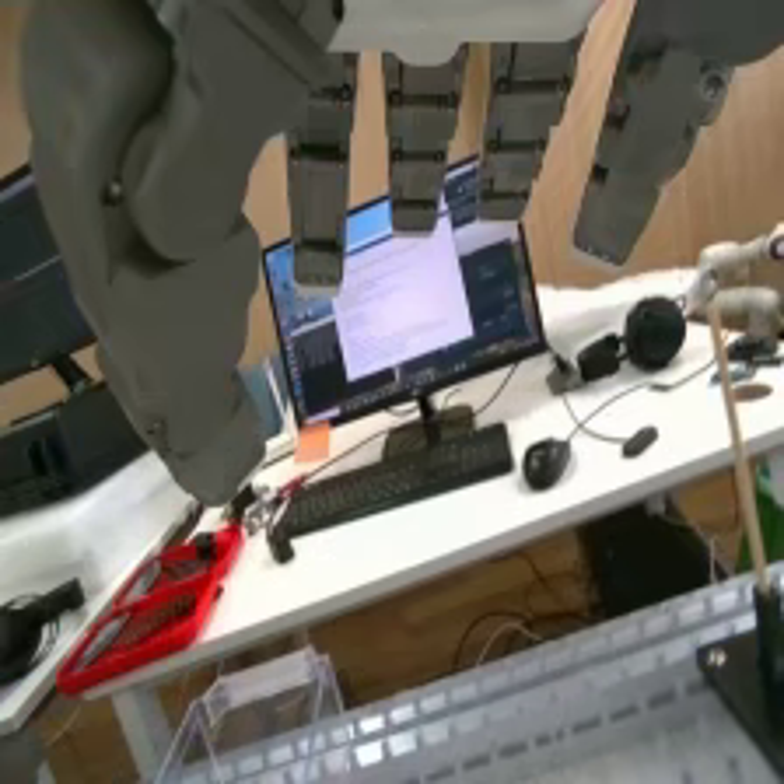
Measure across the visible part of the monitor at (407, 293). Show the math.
Actual span ≈ 52.6 cm
Opposite edges: (282, 342), (524, 249)
Apparent span = √((524 − 282)² + (342 − 249)²) = 259 px
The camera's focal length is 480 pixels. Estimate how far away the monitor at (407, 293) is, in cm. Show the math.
Depth = focal length × actual span ÷ apparent span = 480 × 52.6 ÷ 259 = 97.5 cm
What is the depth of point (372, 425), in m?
1.235
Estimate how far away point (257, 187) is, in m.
2.723
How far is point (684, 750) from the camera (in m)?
0.275
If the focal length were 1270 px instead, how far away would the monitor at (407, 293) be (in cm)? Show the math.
Depth = focal length × actual span ÷ apparent span = 1270 × 52.6 ÷ 259 = 257.9 cm
